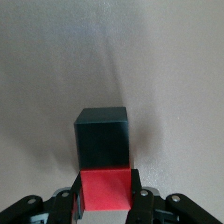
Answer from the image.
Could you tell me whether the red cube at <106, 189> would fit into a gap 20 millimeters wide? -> No.
